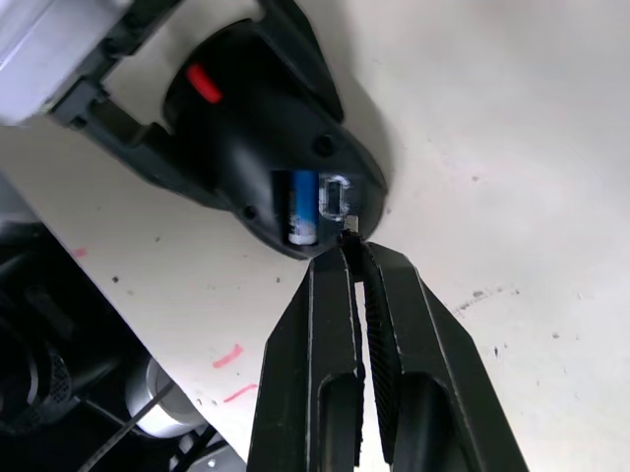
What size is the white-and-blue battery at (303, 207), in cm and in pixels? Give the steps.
Physical size ≈ 3.1 cm
Endpoints: (302, 244), (305, 170)
Apparent size = √((305 − 302)² + (244 − 170)²) = 74 px
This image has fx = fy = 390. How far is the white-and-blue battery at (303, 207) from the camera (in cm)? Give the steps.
Distance = focal length × physical size ÷ apparent size = 390 × 3.1 ÷ 74 = 16.3 cm
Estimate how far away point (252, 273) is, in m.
0.194
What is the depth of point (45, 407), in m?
0.338
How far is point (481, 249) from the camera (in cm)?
16.8
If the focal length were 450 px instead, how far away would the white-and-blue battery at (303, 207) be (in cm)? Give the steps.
Distance = focal length × physical size ÷ apparent size = 450 × 3.1 ÷ 74 = 18.9 cm
